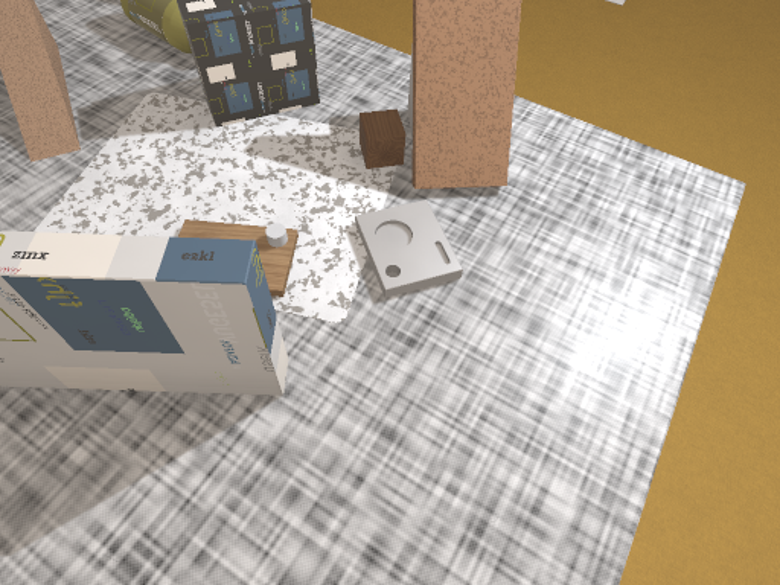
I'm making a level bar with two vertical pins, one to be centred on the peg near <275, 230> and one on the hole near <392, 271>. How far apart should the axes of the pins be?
Approx. 4.2in.

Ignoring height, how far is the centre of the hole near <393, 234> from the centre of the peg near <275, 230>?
Approx. 4.0in.

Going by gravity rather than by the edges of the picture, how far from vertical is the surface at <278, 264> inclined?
Approx. 89°.

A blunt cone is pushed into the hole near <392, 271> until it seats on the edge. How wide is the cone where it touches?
Approx. 0.5in.

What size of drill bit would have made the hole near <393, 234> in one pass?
Approx. 1.3in.

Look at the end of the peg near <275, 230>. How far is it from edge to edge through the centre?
Approx. 0.7in.

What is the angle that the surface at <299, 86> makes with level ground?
Approx. 90°.

